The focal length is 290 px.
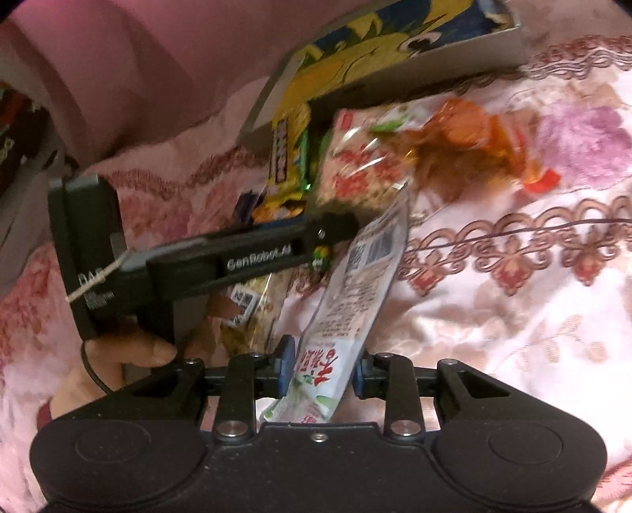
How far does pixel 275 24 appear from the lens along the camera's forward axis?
44.5 centimetres

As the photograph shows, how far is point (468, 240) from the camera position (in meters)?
0.155

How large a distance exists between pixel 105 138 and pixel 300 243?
0.985 meters

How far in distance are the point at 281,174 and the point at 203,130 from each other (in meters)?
0.412

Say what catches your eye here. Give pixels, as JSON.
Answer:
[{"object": "white snack bag", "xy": [356, 284]}]

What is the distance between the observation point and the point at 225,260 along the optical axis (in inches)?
5.39

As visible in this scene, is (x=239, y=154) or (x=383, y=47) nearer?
(x=383, y=47)

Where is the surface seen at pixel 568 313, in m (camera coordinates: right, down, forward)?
(0.122, 0.019, 0.106)

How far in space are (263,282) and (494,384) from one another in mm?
181

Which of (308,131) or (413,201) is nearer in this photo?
(413,201)

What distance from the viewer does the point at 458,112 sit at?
161 millimetres

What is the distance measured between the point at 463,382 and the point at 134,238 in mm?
596

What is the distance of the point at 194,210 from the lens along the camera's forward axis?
0.458m

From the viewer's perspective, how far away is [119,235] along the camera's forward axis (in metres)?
0.138

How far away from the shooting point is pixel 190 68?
552mm

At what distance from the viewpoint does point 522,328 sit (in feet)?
0.397

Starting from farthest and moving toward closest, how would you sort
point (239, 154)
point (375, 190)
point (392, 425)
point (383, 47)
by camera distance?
point (239, 154)
point (383, 47)
point (375, 190)
point (392, 425)

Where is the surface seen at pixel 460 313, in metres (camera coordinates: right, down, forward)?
(0.073, 0.020, 0.140)
